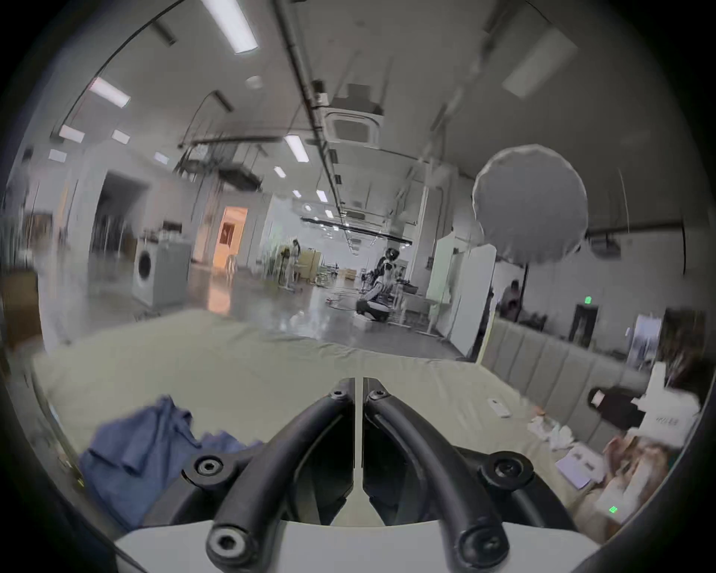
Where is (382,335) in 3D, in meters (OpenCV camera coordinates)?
(0.408, 0.840, 3.602)

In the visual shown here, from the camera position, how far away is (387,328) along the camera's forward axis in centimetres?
425.2

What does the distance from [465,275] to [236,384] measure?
380.8cm

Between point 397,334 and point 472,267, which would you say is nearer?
point 472,267

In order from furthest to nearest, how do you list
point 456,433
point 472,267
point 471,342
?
point 472,267
point 471,342
point 456,433

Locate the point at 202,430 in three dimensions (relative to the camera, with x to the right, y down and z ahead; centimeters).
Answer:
(-35.7, 32.7, 32.3)

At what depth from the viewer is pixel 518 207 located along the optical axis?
3.453ft

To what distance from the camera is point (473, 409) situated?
76.5 cm

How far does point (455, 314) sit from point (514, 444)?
3.265 m

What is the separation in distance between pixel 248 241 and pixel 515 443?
7.213 meters

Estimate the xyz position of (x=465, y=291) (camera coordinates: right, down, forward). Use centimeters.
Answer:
(184.3, 6.4, 337.9)

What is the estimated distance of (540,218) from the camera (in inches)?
38.30

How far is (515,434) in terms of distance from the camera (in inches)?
22.62

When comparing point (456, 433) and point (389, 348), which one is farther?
point (389, 348)

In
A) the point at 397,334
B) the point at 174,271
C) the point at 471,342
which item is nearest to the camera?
the point at 174,271

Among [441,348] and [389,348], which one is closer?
[389,348]

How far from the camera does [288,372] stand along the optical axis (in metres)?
0.748

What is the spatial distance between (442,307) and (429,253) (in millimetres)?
1744

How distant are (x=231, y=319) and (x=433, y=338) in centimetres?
412.0

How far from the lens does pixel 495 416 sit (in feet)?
2.353

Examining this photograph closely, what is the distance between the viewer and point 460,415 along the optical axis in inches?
28.11

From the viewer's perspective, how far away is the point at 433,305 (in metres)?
4.087

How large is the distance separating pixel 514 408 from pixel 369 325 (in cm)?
332.8
